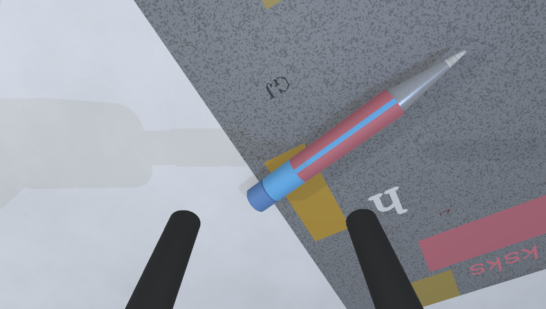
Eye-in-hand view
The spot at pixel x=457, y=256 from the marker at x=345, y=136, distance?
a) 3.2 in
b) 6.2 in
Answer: b)
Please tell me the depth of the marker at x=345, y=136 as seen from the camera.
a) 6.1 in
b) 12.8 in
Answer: a)
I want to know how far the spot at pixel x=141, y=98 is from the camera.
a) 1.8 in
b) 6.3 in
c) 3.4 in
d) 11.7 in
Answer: b)
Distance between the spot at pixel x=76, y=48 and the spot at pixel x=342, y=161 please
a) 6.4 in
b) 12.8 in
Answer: a)
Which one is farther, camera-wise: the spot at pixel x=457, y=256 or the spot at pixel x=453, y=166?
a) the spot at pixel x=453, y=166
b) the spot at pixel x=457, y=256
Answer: b)
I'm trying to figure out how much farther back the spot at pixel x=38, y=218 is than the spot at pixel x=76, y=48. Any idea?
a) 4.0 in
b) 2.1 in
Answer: b)
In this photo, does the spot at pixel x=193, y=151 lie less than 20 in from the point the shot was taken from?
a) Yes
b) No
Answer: a)
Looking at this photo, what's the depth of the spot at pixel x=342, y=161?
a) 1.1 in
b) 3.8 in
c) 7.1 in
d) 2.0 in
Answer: c)
